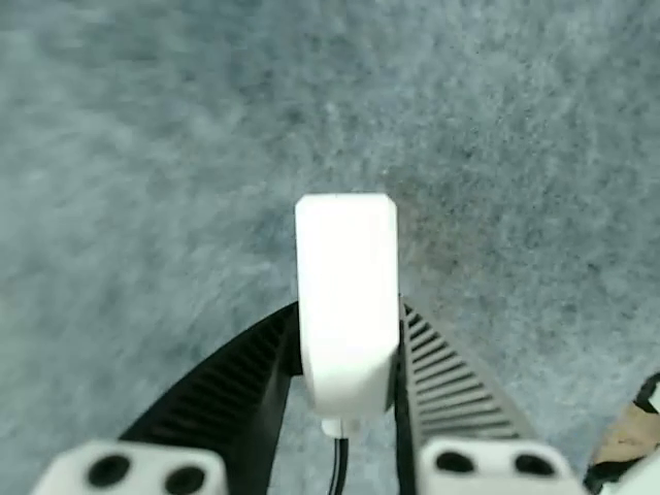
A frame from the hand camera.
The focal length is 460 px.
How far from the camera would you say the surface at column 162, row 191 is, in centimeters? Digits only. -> 13.5
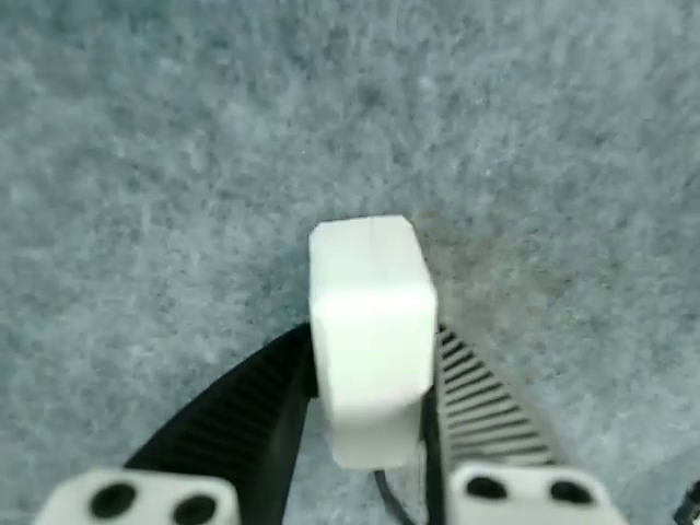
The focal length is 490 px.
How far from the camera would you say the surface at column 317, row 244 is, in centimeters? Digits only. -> 9.8
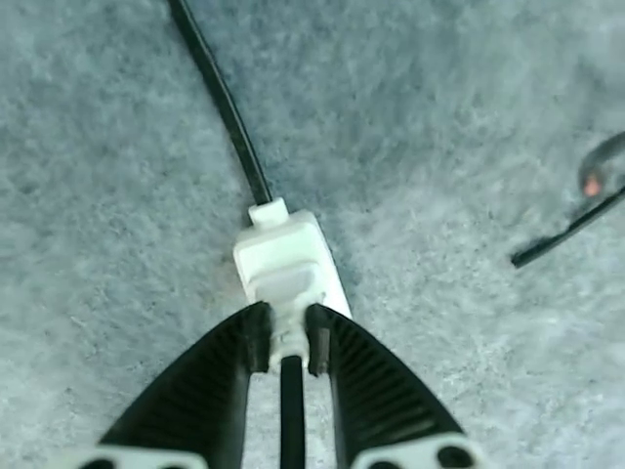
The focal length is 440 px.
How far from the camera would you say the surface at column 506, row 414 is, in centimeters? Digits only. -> 16.6
